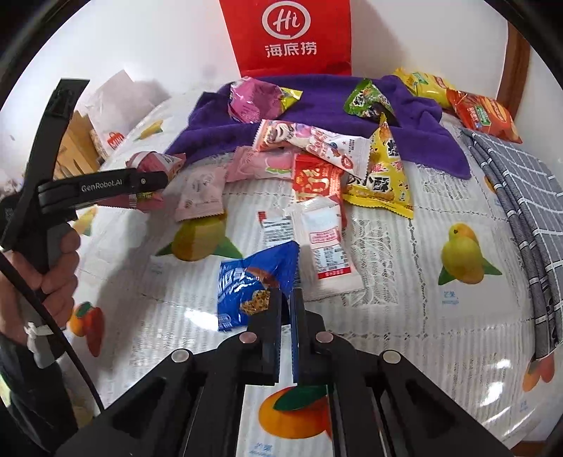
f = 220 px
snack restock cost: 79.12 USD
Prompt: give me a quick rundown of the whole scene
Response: A table holds a loose pile of small colourful packets, with a purple cloth and a red bag at the back. A black gripper reaches in from the bottom by a blue packet, and a hand on the left holds another black device. A dark checked cloth lies along the right side.

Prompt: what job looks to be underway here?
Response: Small packets on a table are being picked up or sorted with grippers.

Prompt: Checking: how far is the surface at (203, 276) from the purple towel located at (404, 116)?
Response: 35.1 centimeters

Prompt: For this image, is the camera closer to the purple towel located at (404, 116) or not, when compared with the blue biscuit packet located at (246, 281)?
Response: no

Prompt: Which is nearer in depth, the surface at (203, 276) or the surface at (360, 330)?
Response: the surface at (360, 330)

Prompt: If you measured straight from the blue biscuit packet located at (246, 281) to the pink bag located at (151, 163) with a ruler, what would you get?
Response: 16.0 centimeters

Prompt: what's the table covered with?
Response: a fruit-print tablecloth

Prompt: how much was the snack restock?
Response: The snack restock cost 79.12 USD.

